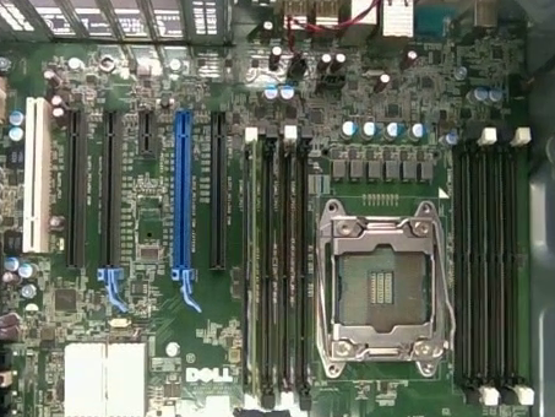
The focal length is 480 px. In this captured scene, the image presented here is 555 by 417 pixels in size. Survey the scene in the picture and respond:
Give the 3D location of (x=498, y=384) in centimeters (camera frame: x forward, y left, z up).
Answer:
(28.0, -12.7, -10.2)

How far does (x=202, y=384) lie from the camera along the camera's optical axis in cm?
26.8

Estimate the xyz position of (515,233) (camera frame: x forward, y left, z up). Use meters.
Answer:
(0.296, -0.141, -0.015)

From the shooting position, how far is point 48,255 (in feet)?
0.876

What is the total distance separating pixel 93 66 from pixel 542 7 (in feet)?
0.786

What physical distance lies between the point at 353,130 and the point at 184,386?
0.177 m

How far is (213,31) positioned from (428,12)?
0.125 metres

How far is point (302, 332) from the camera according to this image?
276 millimetres

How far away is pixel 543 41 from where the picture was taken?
29.6 cm

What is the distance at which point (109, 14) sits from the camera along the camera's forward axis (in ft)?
0.837

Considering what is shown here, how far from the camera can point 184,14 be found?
25.6 cm

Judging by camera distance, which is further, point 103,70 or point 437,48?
point 437,48

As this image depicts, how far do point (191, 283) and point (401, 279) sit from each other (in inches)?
4.80

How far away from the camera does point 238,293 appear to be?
0.276 m

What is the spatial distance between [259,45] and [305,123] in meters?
0.054

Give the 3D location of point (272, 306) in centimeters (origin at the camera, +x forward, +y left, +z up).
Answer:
(27.6, 0.3, -5.6)

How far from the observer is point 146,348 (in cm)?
26.4

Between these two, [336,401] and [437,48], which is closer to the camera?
[336,401]

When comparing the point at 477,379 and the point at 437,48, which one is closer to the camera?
the point at 477,379

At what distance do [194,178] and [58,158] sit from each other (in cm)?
8.0

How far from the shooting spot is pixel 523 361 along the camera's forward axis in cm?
28.9
